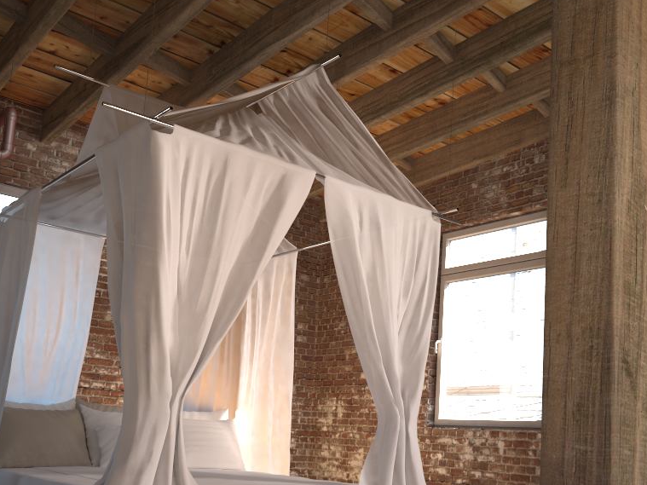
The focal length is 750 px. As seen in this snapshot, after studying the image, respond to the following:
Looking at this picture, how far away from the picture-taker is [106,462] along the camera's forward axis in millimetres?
4772

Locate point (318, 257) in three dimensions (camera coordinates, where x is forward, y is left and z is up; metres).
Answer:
(8.33, 0.05, -0.17)

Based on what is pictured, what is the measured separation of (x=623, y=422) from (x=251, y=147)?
7.26ft

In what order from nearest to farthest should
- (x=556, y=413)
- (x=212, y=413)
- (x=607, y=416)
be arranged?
(x=607, y=416) → (x=556, y=413) → (x=212, y=413)

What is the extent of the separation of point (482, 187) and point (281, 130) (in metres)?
2.75

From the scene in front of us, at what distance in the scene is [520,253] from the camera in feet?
20.5

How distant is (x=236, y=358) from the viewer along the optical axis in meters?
6.05

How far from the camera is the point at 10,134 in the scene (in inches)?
244

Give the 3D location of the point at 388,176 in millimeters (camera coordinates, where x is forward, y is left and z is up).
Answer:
(4448, -377, 379)

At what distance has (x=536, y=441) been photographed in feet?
18.3

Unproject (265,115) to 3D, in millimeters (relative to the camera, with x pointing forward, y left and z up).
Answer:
(4605, 337, 736)

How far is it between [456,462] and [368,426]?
1.21 metres

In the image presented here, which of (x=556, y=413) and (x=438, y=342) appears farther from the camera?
(x=438, y=342)

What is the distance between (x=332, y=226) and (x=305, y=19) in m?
1.53

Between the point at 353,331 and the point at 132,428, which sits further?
the point at 353,331

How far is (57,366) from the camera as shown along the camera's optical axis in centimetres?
516

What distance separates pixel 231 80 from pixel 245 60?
0.26 m

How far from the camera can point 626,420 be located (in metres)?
2.37

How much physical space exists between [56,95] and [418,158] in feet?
10.4

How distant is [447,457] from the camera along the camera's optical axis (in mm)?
6252

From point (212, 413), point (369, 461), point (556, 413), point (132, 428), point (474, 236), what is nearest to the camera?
point (556, 413)

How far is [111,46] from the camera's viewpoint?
18.5 ft
